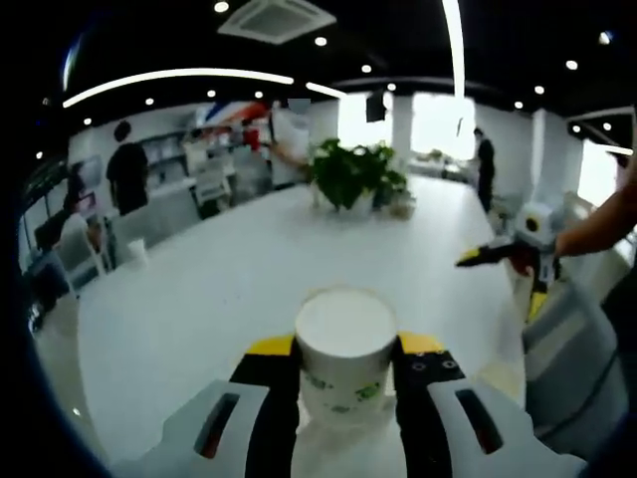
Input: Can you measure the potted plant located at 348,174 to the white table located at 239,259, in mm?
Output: approx. 436mm
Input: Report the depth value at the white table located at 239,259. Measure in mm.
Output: approx. 556mm
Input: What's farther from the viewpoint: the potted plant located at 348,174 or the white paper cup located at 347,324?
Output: the potted plant
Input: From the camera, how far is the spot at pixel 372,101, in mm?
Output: approx. 1817mm
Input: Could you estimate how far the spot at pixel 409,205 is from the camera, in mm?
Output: approx. 798mm
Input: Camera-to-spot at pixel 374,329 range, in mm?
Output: approx. 90mm
